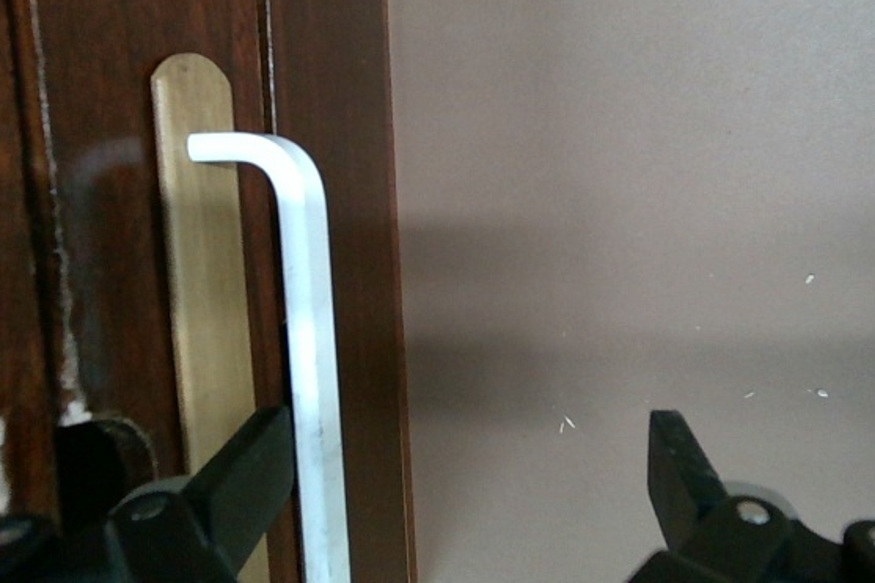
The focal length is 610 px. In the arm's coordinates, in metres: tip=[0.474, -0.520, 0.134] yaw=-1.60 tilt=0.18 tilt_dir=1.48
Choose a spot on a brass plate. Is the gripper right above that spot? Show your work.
Brass plate: at (197, 300)
Going straight down, the gripper lands at: (538, 315)
Offset right in the picture: about -0.067 m
Offset up in the picture: about 0.041 m
Picture right, in the arm's axes = (cos(yaw), sin(yaw)) = (cos(-1.60), sin(-1.60)) = (-0.029, -1.000)
Picture up, in the arm's axes = (-sin(yaw), cos(yaw)) = (1.000, -0.029)
Move = offset right * picture right + offset up * picture up = -0.067 * (-0.029, -1.000) + 0.041 * (1.000, -0.029) = (0.043, 0.066) m
New position = tip + move = (0.474, -0.520) + (0.043, 0.066) = (0.517, -0.454) m
Distance to move = sqrt(0.043^2 + 0.066^2) = 0.079 m
Lined up (within 0.02 m)? 0.079 >= 0.02, so no
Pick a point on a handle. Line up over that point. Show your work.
Handle: at (311, 332)
Going straight down, the gripper lands at: (538, 315)
Offset right in the picture: about -0.037 m
Offset up in the picture: about 0.033 m (measured in the arm's xy plane; from this camera angle, the point appears below the landing spot)
Picture right, in the arm's axes = (cos(yaw), sin(yaw)) = (cos(-1.60), sin(-1.60)) = (-0.029, -1.000)
Picture up, in the arm's axes = (-sin(yaw), cos(yaw)) = (1.000, -0.029)
Move = offset right * picture right + offset up * picture up = -0.037 * (-0.029, -1.000) + 0.033 * (1.000, -0.029) = (0.034, 0.036) m
New position = tip + move = (0.474, -0.520) + (0.034, 0.036) = (0.508, -0.484) m
Distance to move = sqrt(0.034^2 + 0.036^2) = 0.050 m
Lined up before moving (within 0.02 m)? 0.050 >= 0.02, so no
